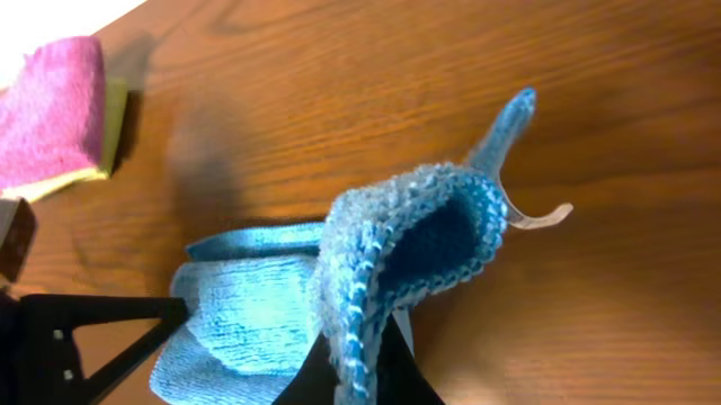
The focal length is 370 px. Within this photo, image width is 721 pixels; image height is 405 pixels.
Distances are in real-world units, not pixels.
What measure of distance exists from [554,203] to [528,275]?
0.126ft

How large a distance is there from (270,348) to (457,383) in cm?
10.9

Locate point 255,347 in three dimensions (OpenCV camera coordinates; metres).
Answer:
(-0.062, 0.089, 0.223)

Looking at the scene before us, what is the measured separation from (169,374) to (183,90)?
25.1 cm

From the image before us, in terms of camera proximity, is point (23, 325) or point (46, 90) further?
point (46, 90)

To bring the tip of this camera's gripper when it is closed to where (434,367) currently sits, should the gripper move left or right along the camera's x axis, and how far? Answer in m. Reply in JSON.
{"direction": "right", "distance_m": 0.040}

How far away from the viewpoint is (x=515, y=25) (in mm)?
217

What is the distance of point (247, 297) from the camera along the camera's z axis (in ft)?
0.761

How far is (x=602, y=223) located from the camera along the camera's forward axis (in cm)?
17.1

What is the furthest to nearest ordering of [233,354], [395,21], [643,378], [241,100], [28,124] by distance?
[28,124] → [241,100] → [395,21] → [233,354] → [643,378]

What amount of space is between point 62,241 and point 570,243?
1.490ft

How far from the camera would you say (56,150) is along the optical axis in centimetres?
32.4

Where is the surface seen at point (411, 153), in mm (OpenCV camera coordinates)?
(33, -29, 225)

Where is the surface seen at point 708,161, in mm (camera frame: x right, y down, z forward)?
(155, -17, 160)

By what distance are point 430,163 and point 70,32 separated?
1.865 feet

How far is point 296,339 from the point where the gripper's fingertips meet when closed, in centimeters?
13.1

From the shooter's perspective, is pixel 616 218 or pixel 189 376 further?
pixel 189 376

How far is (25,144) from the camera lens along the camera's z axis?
0.332 meters

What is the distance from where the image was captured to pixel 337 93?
0.864 feet

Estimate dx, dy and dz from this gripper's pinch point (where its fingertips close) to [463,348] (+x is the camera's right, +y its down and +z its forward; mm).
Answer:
(54, 40, 89)

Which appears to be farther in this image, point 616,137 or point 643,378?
point 616,137

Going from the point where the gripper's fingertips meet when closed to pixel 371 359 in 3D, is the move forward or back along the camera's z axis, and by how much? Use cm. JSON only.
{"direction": "back", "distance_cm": 2.7}

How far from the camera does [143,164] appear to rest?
1.135ft

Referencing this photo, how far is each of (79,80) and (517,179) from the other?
1.277 feet

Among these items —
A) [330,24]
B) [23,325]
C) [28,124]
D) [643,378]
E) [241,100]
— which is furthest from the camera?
[28,124]

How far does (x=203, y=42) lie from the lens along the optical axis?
1.166 ft

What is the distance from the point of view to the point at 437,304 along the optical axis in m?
0.195
